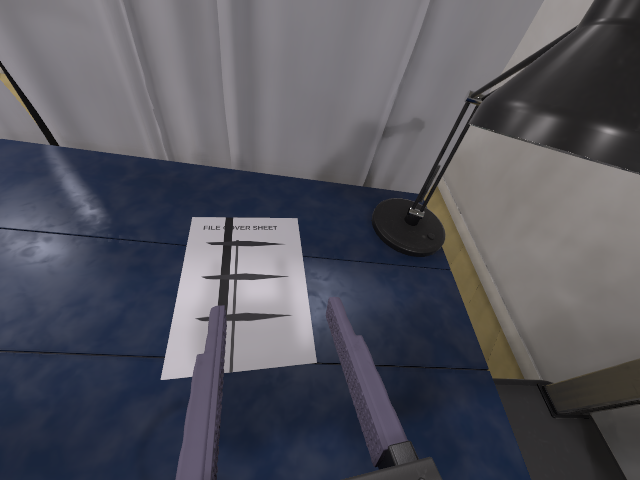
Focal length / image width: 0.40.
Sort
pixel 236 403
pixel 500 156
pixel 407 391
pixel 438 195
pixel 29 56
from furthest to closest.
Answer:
pixel 438 195 > pixel 500 156 > pixel 29 56 > pixel 407 391 > pixel 236 403

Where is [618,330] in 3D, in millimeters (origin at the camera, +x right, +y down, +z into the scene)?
(1012, 307, 925)

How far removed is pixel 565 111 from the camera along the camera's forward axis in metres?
0.178

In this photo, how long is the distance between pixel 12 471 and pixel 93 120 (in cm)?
64.7

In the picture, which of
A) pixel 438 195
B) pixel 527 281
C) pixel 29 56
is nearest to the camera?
pixel 29 56

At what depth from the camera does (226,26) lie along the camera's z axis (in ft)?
1.556

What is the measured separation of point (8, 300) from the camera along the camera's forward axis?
1.275 feet

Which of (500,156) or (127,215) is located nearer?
(127,215)

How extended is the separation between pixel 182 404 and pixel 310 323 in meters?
0.200

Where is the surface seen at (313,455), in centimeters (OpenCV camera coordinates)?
(-0.8, 26.5, 33.6)

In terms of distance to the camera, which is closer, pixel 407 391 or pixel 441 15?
pixel 407 391

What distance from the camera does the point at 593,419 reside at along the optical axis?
90.4cm

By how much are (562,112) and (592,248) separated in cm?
121.9

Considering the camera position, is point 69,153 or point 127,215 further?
point 69,153

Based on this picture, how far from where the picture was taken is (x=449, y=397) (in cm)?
40.7

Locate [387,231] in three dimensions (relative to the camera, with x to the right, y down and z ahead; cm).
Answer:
(14.5, -1.8, 58.4)

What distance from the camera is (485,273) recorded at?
1.530 metres

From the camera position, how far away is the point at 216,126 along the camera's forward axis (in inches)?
25.07

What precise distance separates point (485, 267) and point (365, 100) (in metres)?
1.336

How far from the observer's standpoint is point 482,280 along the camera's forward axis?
5.076ft

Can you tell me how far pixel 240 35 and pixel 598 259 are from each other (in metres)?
1.349

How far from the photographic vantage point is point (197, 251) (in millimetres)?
493

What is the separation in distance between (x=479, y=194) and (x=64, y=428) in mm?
1910
